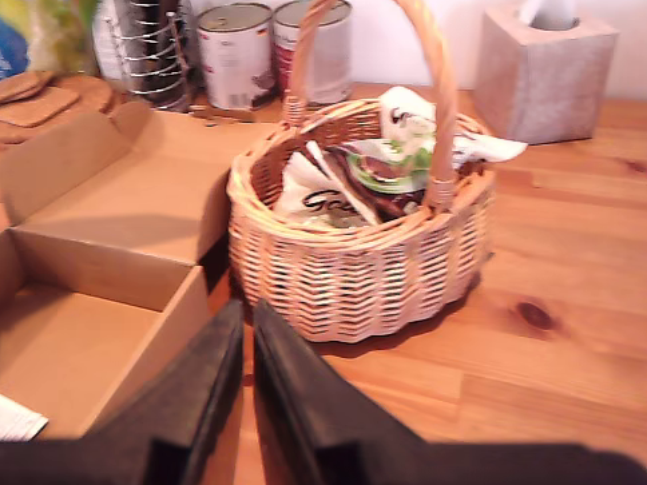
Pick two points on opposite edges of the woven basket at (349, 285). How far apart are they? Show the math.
Physical size ≈ 18.9 cm
Opposite edges: (281, 123), (486, 222)
Size in the image = √((486 − 281)² + (222 − 123)²) = 228 px
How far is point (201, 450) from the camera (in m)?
0.079
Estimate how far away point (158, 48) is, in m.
0.795
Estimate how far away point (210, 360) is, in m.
0.100
